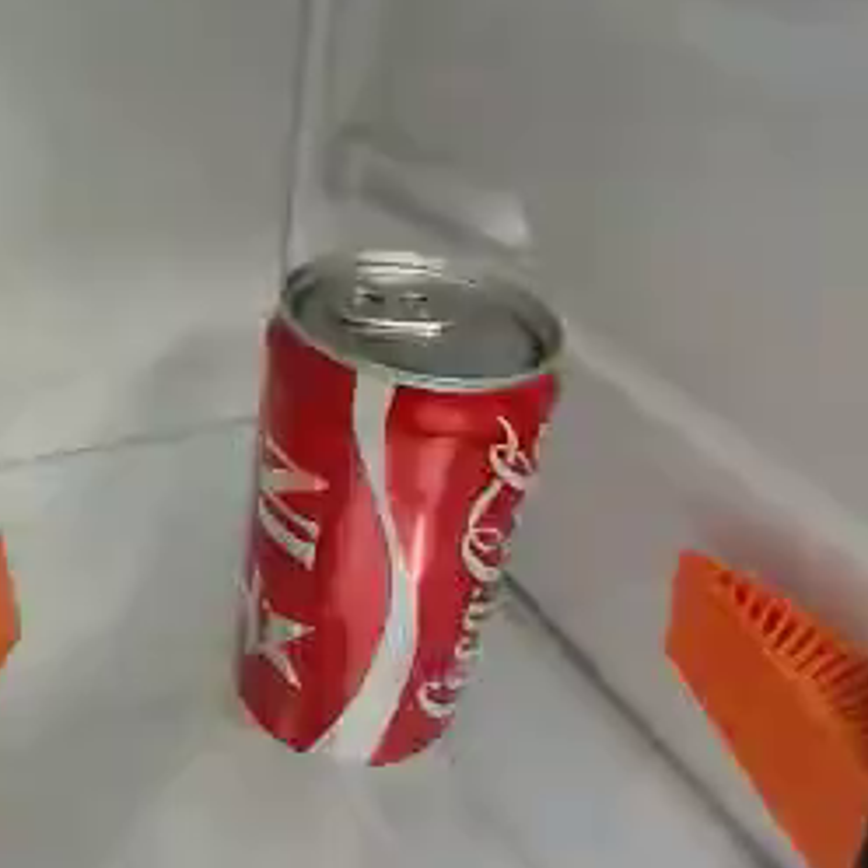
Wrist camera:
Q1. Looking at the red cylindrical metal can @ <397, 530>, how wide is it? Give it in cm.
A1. 5.0 centimeters

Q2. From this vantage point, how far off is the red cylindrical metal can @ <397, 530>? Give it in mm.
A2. 149 millimeters

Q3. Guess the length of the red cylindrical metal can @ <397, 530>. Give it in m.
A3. 0.107 meters

